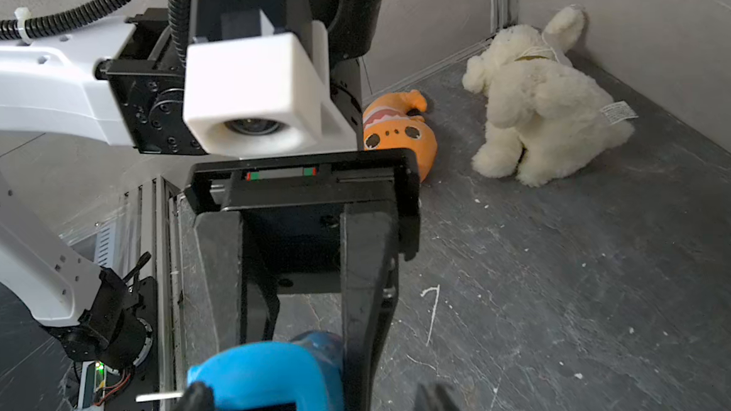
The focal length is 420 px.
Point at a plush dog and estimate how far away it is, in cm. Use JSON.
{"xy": [548, 102], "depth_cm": 48.7}
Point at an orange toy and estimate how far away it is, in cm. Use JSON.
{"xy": [393, 131], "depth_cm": 56.2}
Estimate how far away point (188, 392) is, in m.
0.09
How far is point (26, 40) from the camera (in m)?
0.24
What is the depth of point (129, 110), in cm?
23.5
